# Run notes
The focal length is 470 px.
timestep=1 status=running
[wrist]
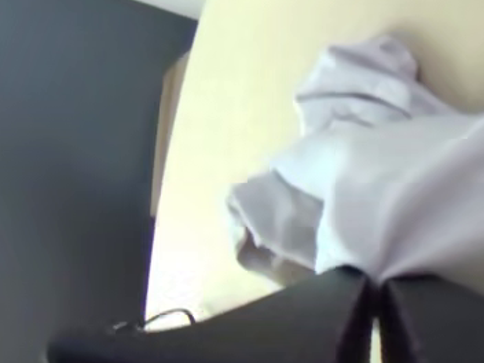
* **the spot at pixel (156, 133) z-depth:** 1.62 m
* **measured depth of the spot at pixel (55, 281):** 1.48 m
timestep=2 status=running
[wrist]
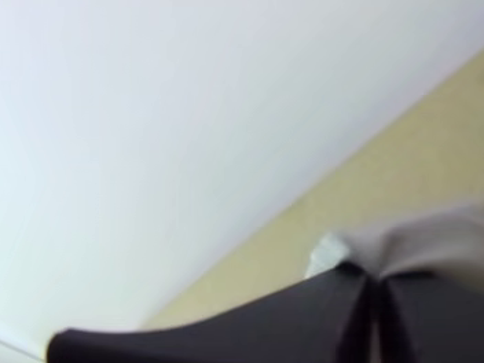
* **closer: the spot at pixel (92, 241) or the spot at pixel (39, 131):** The spot at pixel (39, 131)
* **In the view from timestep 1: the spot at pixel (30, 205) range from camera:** 1.46 m
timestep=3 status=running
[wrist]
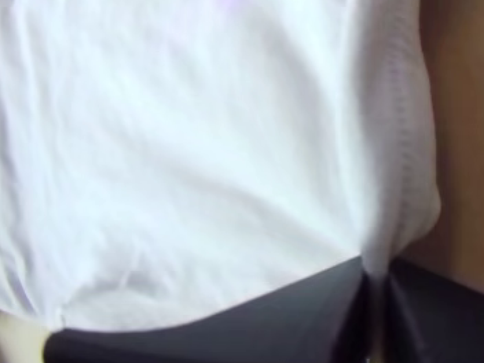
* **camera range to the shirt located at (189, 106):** 0.21 m
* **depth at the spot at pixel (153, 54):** 0.22 m
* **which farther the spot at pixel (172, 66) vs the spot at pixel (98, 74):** The spot at pixel (98, 74)
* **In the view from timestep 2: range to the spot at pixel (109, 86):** 0.55 m
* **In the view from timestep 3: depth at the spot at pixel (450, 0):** 0.13 m
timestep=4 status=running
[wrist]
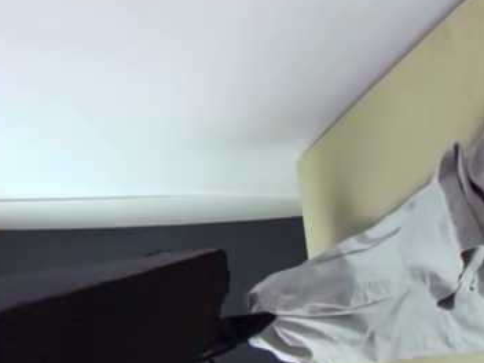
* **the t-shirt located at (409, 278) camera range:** 0.54 m
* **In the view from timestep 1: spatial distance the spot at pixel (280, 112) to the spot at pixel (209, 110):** 0.17 m
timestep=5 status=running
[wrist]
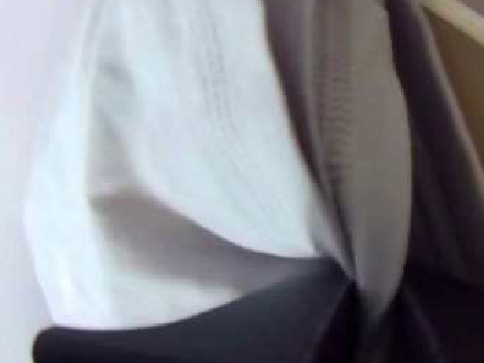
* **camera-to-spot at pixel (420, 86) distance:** 0.10 m
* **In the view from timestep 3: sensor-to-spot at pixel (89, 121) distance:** 0.27 m
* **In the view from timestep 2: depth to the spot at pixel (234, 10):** 0.47 m
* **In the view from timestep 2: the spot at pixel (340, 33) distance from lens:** 0.48 m
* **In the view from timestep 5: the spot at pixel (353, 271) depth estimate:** 0.09 m
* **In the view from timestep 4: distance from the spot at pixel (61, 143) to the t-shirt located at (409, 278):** 0.65 m
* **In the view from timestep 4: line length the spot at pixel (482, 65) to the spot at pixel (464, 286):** 0.22 m
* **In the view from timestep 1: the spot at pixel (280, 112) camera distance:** 0.47 m
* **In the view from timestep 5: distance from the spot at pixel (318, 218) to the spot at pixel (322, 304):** 0.03 m
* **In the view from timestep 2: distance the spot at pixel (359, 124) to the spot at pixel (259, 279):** 0.24 m
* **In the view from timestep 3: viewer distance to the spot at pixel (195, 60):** 0.20 m
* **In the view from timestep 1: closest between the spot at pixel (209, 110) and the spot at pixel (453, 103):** The spot at pixel (453, 103)
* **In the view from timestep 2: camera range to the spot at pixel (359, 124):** 0.56 m
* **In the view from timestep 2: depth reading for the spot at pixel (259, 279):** 0.62 m
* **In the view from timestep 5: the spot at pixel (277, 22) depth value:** 0.10 m
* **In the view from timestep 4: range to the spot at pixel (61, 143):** 0.85 m
